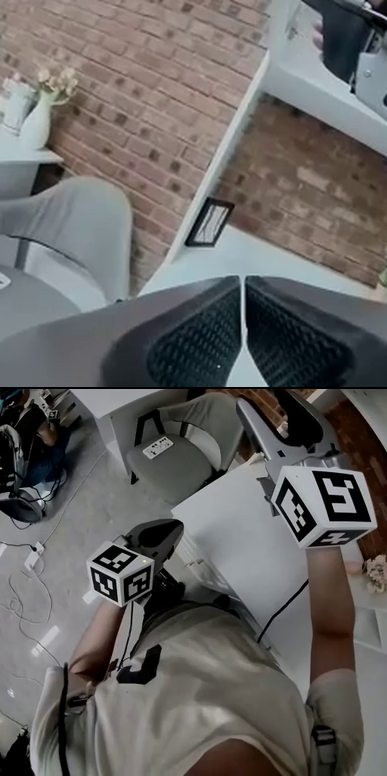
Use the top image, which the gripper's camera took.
Question: What's the camera's distance to the surface at x=163, y=213?
Answer: 90 cm

Question: distance from camera to the surface at x=185, y=25?
Answer: 77 cm

Question: Tell me how far into the scene the surface at x=146, y=105 sits, measured from the camera.
Answer: 85 cm

Question: how far behind the surface at x=218, y=304, depth-wise, is the surface at x=58, y=138?
Answer: 85 cm

